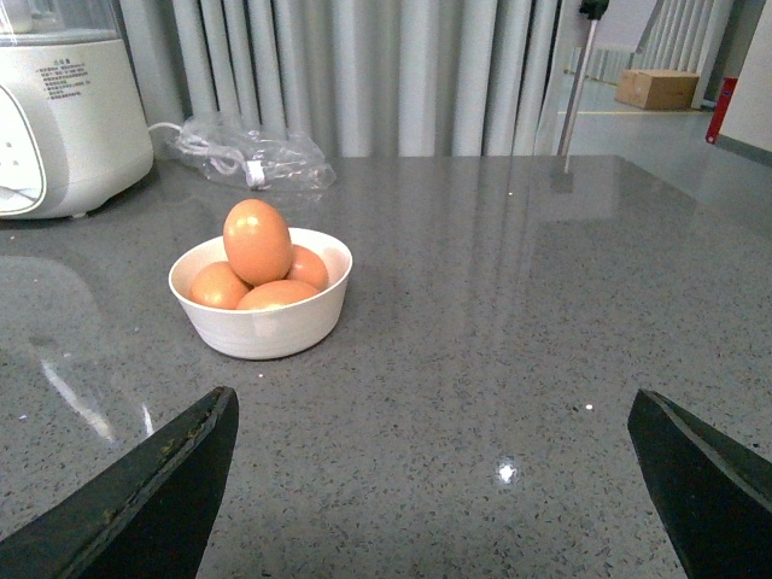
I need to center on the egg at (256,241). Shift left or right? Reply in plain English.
The egg at (256,241) is positioned to the gripper's left.

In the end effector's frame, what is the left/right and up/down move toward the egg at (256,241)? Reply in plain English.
The in-plane displacement from the gripper axis to the egg at (256,241) amounts to 90 mm left and 52 mm down.

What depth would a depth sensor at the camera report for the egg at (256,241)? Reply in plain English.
The distance from the camera to the egg at (256,241) comes out to 301 mm.

